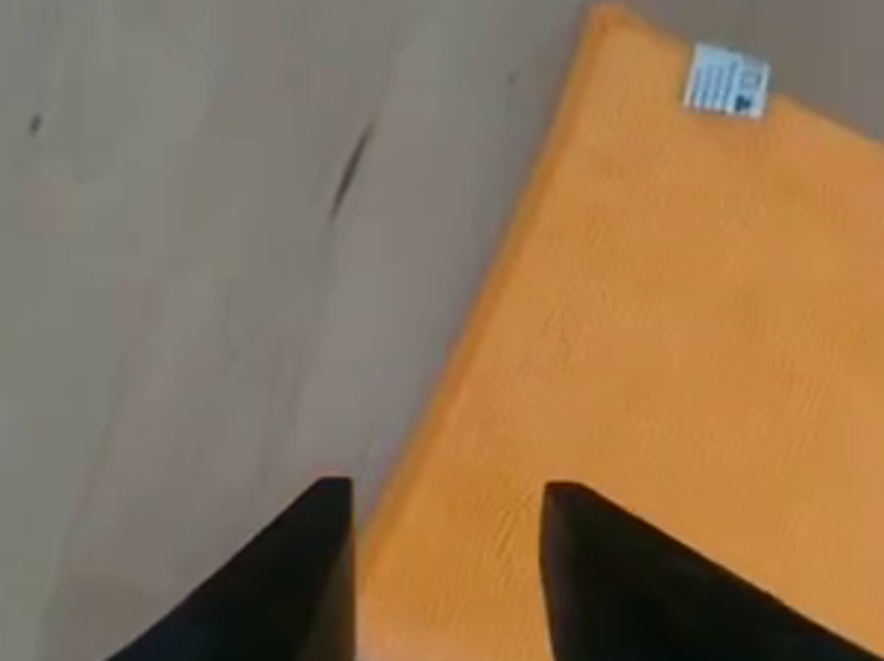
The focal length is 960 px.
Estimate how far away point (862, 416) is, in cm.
24.3
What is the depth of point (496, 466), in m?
0.240
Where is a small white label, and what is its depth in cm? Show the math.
Pixel: (730, 80)
Edge pixels: (690, 76), (768, 89)
Span in pixels = √((768 - 690)² + (89 - 76)²) = 79 px
Real span ≈ 2.1 cm
Depth = focal length × real span / span in pixels = 960 × 2.1 / 79 = 25.5 cm
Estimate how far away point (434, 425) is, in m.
0.241
